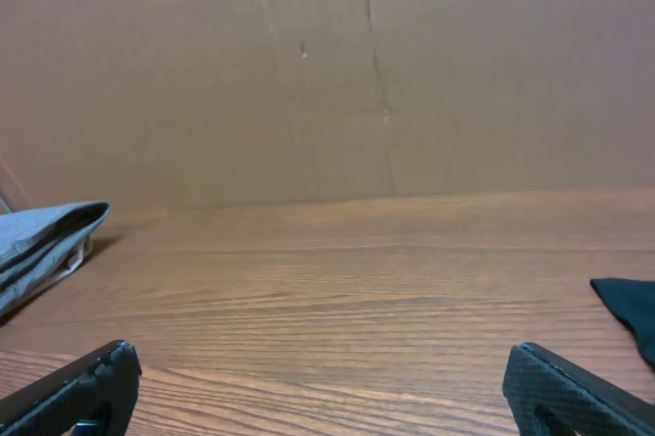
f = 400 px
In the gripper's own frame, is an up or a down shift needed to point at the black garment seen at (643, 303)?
down
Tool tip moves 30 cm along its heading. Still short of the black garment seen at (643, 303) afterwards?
no
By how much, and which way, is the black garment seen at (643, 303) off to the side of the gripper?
26.9 cm right
